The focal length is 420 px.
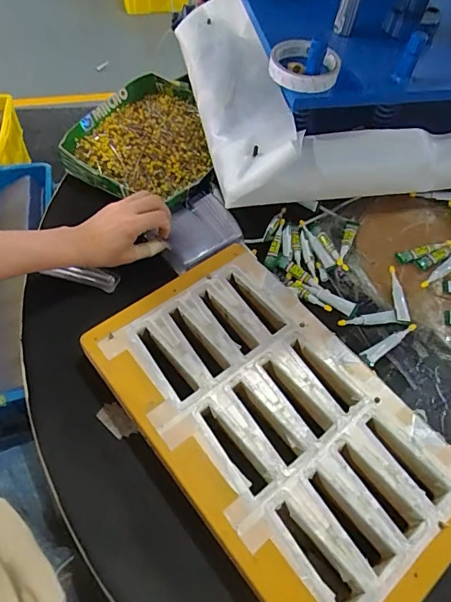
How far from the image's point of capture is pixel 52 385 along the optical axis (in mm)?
468

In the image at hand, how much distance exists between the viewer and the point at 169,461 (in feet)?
1.315

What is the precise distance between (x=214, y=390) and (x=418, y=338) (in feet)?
0.916

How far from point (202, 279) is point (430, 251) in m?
0.329

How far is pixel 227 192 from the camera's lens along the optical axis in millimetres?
566

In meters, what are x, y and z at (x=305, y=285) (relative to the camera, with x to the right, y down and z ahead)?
(0.104, -0.020, 0.554)

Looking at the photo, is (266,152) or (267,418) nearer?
(267,418)

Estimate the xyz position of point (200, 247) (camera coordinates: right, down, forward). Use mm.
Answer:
(-31, -68, 536)

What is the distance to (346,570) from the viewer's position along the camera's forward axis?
36.6 cm

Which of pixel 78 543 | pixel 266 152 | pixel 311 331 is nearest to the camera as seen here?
pixel 78 543

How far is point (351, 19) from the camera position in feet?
2.099

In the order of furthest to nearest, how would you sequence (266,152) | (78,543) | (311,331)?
(266,152)
(311,331)
(78,543)

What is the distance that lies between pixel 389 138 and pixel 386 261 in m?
0.174

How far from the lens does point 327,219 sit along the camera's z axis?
0.627 m

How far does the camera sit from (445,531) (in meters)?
0.383

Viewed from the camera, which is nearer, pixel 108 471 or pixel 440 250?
pixel 108 471

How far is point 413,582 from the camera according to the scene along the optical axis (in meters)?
0.362

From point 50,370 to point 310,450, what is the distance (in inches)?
11.55

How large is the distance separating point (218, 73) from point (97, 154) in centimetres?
22.3

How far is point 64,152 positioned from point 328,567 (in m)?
0.610

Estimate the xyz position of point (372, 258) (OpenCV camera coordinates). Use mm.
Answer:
(204, -59, 591)

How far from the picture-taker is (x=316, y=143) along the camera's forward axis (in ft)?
1.933
